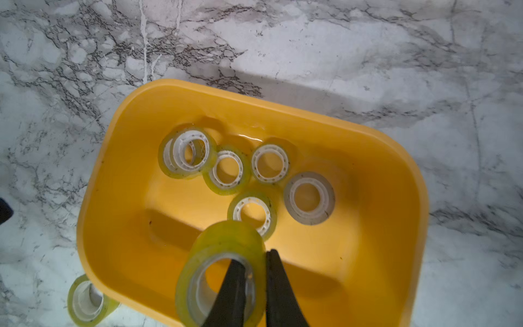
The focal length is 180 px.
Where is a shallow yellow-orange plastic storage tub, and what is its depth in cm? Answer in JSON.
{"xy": [351, 259], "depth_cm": 17.7}
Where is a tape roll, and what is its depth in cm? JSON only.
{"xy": [231, 240], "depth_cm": 8.3}
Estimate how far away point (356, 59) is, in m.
0.21
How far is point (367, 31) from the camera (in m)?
0.21
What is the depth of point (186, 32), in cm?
23.5
